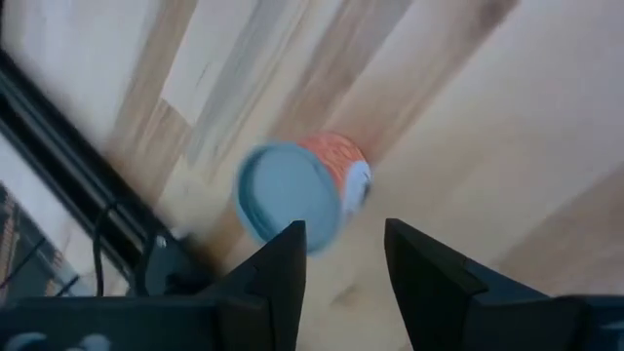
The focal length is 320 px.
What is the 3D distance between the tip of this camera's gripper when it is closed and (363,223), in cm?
10.5

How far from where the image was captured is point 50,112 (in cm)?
30.7

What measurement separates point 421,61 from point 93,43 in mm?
284

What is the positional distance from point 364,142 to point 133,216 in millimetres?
217

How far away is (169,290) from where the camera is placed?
0.884ft

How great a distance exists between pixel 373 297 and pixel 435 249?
0.155 meters

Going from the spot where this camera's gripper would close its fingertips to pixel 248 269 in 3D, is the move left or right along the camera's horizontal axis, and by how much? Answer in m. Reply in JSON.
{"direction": "left", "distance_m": 0.025}

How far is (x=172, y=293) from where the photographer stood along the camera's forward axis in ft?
0.865

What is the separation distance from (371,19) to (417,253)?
0.501 ft

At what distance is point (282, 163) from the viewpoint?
0.529ft

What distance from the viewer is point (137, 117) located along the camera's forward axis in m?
0.276

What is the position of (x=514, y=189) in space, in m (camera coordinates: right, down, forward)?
(0.109, 0.006, 0.172)

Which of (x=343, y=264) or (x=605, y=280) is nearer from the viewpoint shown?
(x=605, y=280)

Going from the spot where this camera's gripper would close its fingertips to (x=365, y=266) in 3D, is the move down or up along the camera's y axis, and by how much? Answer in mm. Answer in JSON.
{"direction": "down", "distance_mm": 42}

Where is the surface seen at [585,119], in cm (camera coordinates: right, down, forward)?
(13.2, -2.9, 15.2)

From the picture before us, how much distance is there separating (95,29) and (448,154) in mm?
310

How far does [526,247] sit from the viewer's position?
17.5cm

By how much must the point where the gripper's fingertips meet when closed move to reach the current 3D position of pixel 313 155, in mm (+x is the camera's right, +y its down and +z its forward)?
(-11, -30, 44)

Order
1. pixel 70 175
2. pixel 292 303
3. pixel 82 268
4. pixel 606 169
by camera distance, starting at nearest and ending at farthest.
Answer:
pixel 292 303 < pixel 606 169 < pixel 70 175 < pixel 82 268

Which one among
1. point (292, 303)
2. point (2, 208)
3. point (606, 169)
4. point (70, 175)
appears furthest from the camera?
point (2, 208)

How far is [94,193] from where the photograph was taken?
11.44 inches

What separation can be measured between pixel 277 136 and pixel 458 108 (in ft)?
0.387

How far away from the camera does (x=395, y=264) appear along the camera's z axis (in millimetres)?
95

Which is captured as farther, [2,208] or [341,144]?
[2,208]

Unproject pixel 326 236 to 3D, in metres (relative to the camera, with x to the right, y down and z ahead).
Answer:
(0.006, 0.029, 0.160)

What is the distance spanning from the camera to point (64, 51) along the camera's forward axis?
0.298 metres

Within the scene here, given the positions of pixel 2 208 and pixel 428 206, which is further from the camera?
pixel 2 208
